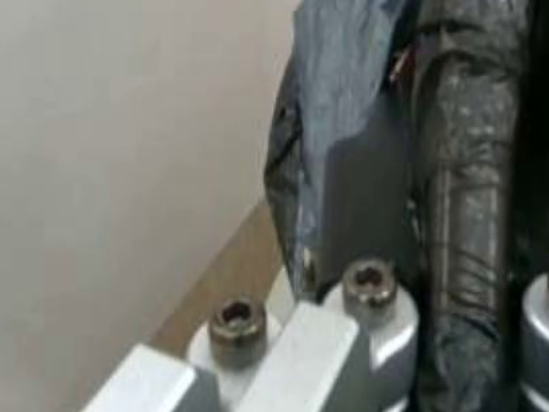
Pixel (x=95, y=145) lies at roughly 0.41 m from the camera.
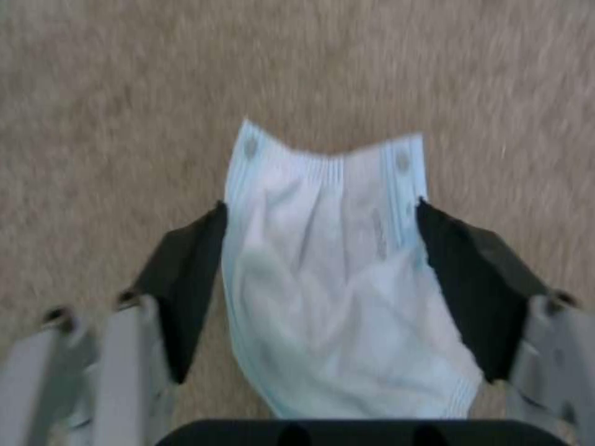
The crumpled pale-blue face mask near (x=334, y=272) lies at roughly 0.13 m from the camera.
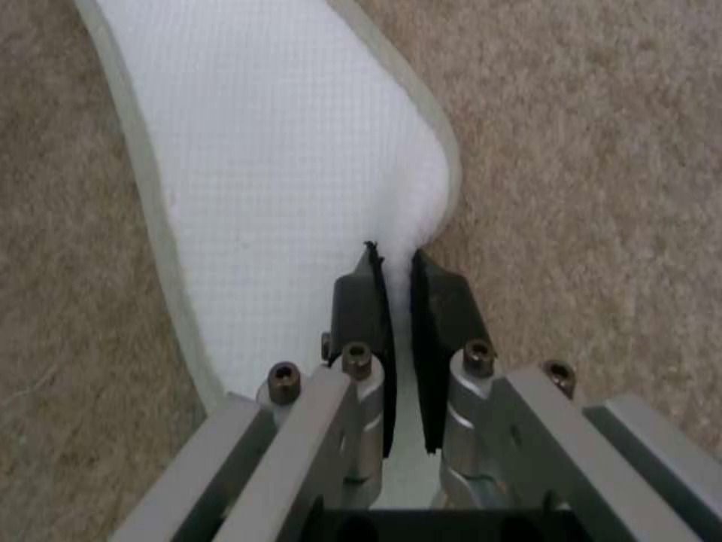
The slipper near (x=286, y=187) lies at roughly 0.15 m from the camera.
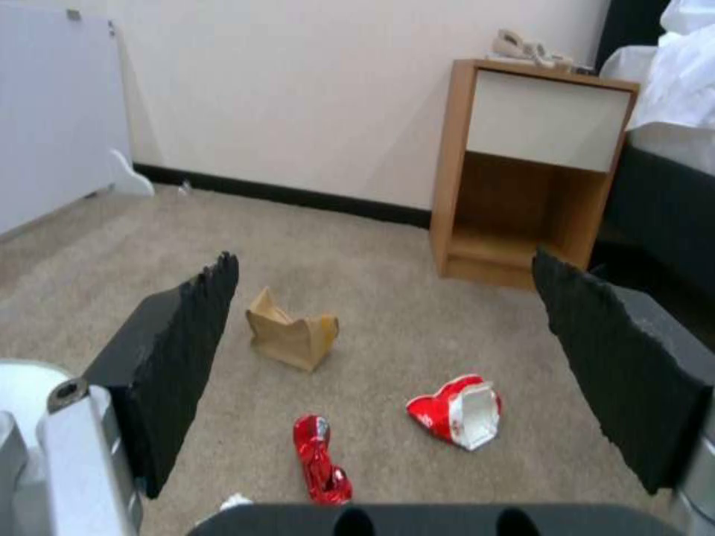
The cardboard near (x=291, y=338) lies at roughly 0.67 m from the camera.
